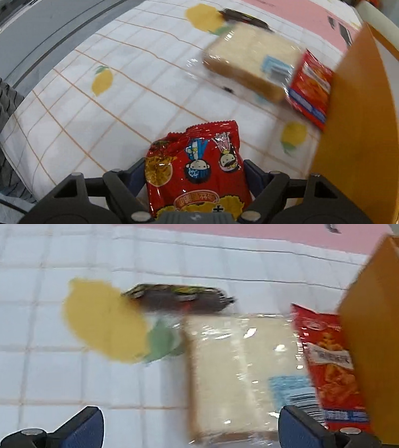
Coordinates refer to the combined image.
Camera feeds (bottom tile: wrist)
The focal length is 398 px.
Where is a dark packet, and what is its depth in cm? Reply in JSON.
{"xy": [176, 295], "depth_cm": 35.6}
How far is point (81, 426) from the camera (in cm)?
11.5
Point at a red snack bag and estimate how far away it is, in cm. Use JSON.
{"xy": [330, 366], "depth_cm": 35.2}
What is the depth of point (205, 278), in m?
0.405
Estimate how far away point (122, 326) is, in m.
0.343
